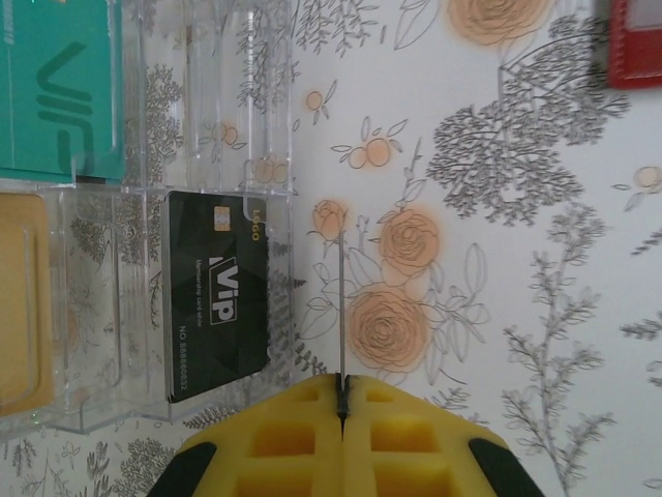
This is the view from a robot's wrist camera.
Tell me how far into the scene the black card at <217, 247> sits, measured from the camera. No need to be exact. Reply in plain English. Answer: From the viewpoint of this photo, the black card at <217, 247> is 18cm away.
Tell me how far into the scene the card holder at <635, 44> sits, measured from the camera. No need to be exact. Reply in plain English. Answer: From the viewpoint of this photo, the card holder at <635, 44> is 14cm away.
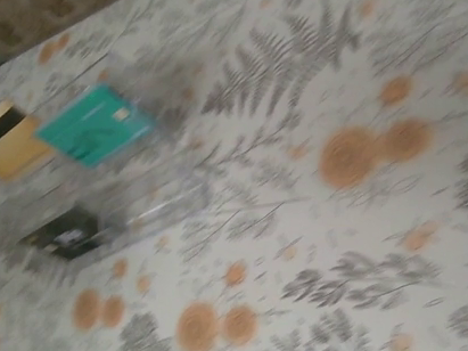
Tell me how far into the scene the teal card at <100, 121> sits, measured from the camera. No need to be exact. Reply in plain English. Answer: From the viewpoint of this photo, the teal card at <100, 121> is 35cm away.
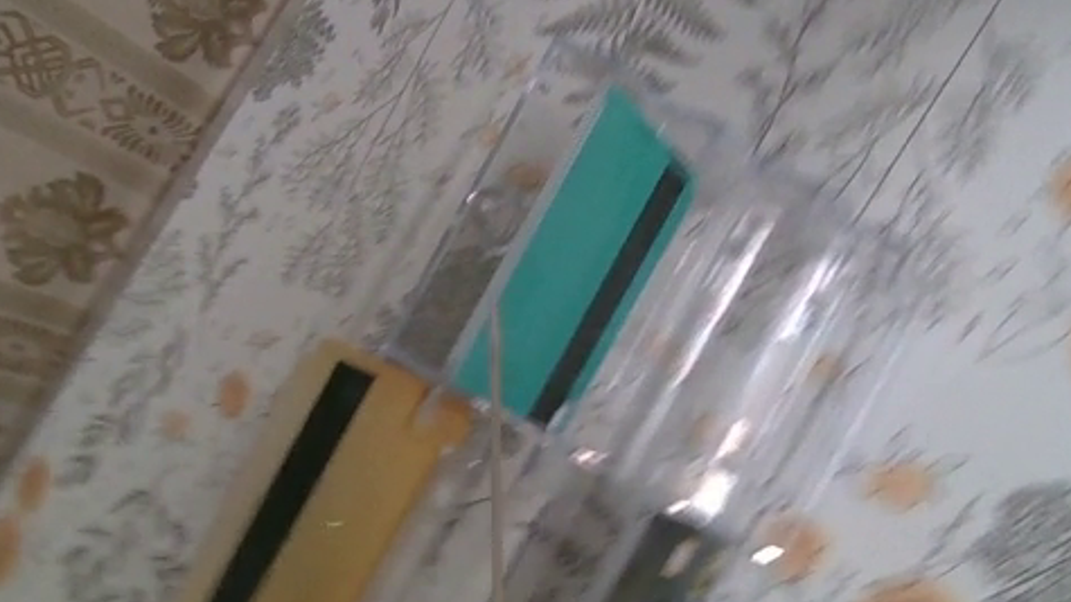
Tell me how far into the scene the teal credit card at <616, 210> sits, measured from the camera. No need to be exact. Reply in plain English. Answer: From the viewpoint of this photo, the teal credit card at <616, 210> is 25cm away.
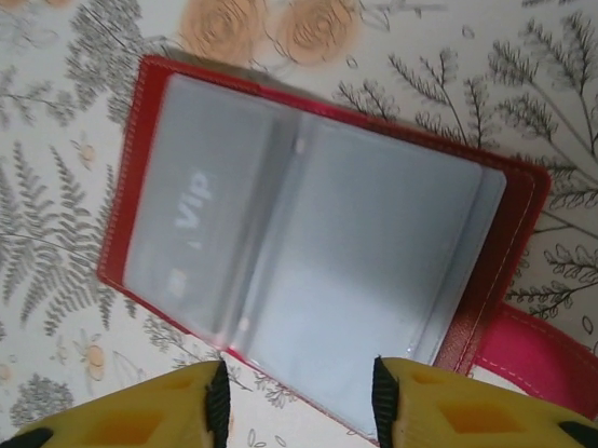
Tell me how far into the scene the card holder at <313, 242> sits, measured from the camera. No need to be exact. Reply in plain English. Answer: From the viewpoint of this photo, the card holder at <313, 242> is 15cm away.
